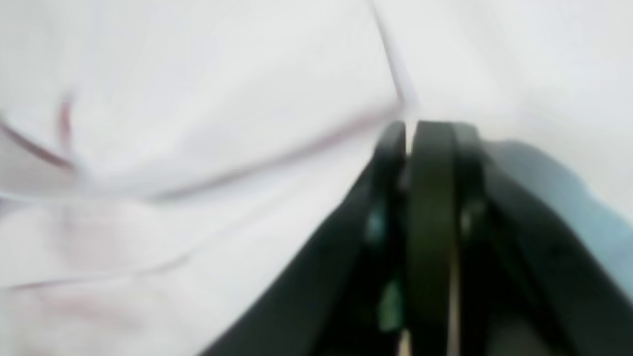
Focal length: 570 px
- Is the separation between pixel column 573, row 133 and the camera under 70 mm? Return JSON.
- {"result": false}
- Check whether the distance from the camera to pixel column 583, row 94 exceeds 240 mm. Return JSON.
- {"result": false}
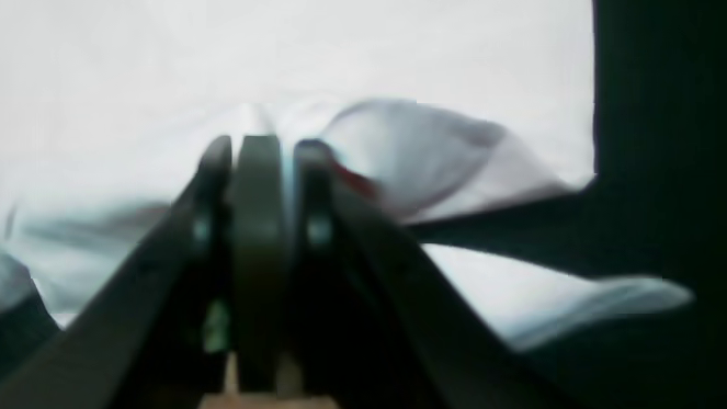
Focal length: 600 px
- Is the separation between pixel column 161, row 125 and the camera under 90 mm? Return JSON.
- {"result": false}
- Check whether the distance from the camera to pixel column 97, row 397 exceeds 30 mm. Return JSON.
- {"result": true}
